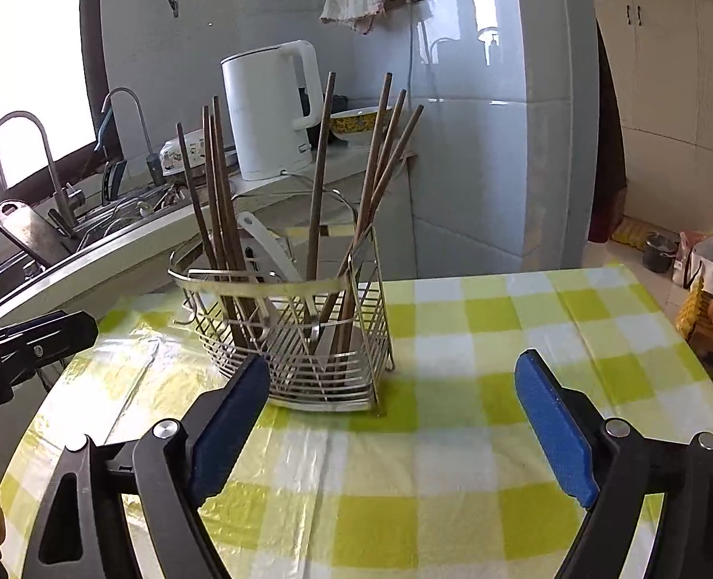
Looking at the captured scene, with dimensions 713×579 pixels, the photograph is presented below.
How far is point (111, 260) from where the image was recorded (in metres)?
0.483

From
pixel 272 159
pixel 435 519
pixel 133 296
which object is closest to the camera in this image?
pixel 435 519

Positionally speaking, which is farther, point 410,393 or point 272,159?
point 272,159

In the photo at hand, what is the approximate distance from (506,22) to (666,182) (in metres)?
1.936

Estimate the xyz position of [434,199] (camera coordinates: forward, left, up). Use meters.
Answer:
(0.779, -0.178, 0.208)

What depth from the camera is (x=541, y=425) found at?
8.9 cm

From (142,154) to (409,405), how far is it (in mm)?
1064

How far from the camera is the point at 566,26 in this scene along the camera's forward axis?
0.454m

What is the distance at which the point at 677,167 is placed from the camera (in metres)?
1.325

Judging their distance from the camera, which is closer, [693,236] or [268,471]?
[268,471]

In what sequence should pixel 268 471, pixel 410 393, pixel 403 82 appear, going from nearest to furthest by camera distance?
1. pixel 268 471
2. pixel 410 393
3. pixel 403 82

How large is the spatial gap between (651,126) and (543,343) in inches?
83.69

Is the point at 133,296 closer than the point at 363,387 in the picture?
No

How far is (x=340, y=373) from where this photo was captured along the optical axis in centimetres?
26.8

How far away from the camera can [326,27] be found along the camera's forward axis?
79.0 centimetres

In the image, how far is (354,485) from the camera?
237mm

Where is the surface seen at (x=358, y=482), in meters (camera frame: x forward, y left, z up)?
(0.239, 0.002, -0.147)

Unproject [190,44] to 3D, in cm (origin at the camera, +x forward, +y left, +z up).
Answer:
(73.6, 49.8, 67.7)

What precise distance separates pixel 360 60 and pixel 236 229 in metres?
0.714

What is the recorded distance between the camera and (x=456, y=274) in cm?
83.3

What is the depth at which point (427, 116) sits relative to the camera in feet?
2.211

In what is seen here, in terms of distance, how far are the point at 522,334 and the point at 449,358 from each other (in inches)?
3.33

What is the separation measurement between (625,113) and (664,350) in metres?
2.119
